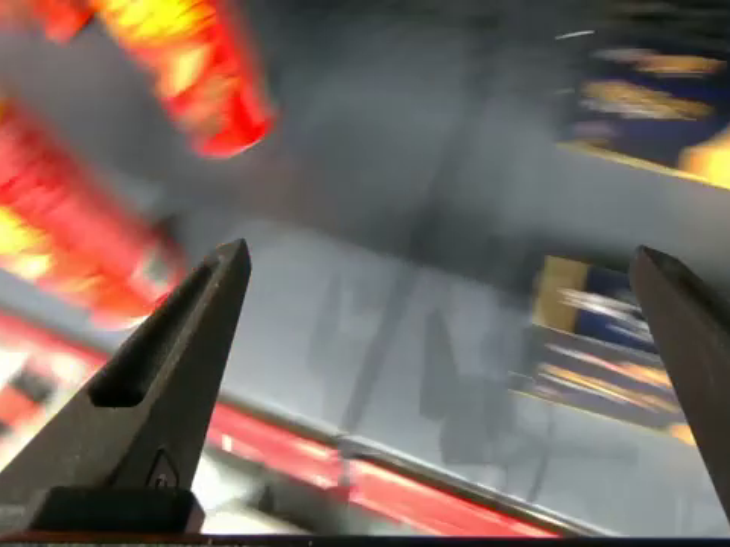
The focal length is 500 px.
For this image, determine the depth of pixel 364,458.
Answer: 0.299m, roughly.
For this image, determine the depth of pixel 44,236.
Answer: 0.254m, roughly.
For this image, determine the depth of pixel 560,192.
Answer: 0.365m, roughly.
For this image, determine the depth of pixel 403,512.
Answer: 0.310m, roughly.
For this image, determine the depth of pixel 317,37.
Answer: 0.447m, roughly.
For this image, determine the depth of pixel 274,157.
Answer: 0.412m, roughly.
